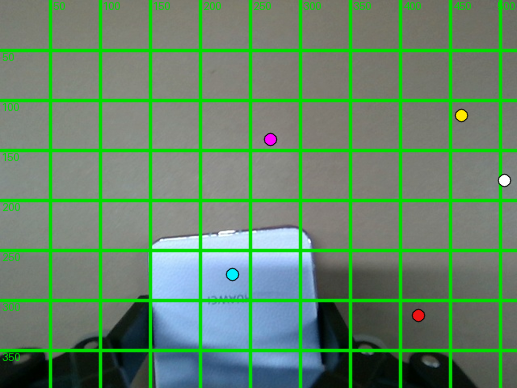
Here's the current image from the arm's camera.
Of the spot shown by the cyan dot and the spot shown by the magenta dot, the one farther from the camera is the spot shown by the magenta dot.
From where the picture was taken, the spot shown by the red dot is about 15 centimetres away.
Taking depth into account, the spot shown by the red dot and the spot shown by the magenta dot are 11 centimetres apart.
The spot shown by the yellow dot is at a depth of 16 centimetres.
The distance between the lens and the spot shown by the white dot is 16 centimetres.
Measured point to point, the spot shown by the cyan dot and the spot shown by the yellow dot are 14 centimetres apart.
